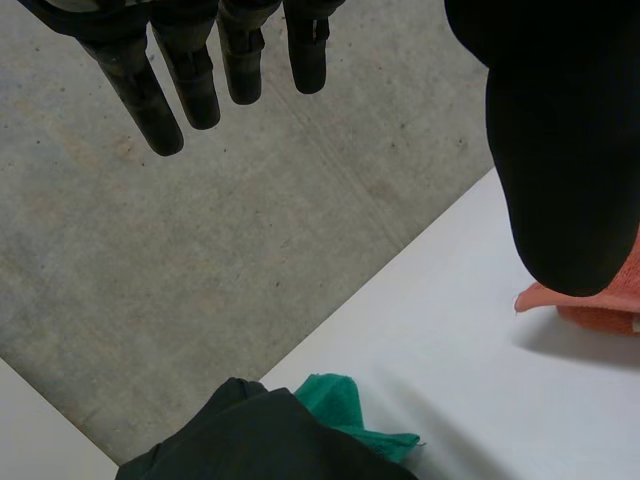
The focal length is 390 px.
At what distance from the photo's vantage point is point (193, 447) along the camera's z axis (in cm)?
31.0

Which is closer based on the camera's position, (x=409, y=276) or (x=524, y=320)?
(x=524, y=320)

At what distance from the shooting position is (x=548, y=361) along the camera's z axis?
281 millimetres

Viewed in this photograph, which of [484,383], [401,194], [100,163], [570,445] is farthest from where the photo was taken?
[401,194]

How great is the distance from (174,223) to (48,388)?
29.9 cm

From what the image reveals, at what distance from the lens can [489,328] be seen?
0.354m

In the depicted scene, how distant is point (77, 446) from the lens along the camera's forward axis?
21.38 inches

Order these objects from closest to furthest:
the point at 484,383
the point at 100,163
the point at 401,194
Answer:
1. the point at 484,383
2. the point at 100,163
3. the point at 401,194

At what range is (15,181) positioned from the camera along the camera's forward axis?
0.548 meters

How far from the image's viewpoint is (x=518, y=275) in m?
0.392

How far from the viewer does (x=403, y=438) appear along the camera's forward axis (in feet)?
0.947

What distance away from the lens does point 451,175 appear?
2.360ft

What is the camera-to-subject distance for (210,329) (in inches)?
24.46

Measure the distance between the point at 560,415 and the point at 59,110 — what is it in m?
0.681

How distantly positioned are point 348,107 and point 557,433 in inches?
22.09

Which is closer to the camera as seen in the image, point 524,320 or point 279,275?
point 524,320

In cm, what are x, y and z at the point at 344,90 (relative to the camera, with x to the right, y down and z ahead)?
(4.0, -25.9, 66.3)

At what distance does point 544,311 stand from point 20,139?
0.680 metres

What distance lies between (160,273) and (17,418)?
249 mm

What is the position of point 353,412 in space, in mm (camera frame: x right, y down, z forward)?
(31, 163, 377)

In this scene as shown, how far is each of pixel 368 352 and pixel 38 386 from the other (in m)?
0.482

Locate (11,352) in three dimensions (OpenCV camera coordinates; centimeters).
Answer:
(-44.0, 15.5, 55.3)

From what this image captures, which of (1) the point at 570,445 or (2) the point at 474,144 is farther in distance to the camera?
(2) the point at 474,144
